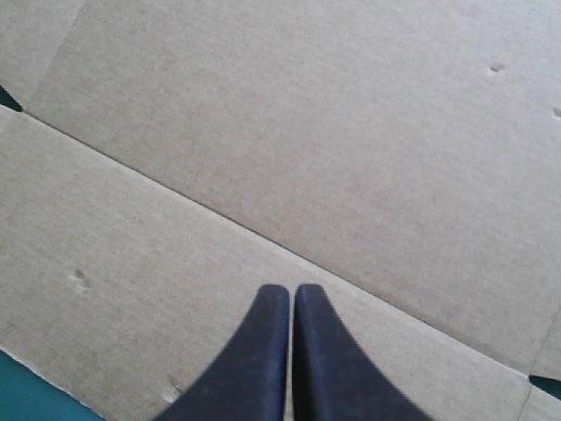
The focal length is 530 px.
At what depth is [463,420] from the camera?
0.785ft

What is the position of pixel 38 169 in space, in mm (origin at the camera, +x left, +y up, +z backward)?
(129, 22, -289)

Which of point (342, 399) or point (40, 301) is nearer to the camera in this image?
point (342, 399)

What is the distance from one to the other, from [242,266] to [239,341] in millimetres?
179

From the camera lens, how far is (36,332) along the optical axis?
25.1 centimetres

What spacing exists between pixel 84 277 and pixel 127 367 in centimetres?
4.9

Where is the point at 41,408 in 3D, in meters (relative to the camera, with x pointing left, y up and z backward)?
(0.102, -0.085, -0.238)

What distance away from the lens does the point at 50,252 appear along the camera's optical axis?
27.0 cm

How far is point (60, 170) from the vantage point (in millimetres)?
290

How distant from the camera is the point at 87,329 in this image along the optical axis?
25.2 cm

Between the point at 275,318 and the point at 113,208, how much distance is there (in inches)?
7.92

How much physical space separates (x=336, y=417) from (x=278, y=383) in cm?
1.5

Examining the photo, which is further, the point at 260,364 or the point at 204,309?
the point at 204,309

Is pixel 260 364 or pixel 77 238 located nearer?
pixel 260 364

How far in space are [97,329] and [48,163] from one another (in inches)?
3.87

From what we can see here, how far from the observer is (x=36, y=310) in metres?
0.255

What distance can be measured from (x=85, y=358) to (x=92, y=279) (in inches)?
1.44

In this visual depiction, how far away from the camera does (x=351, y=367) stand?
8.6 cm

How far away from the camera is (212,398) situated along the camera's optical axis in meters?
0.076

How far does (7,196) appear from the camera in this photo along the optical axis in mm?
282

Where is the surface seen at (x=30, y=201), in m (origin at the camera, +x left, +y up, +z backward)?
(0.129, 0.005, -0.281)
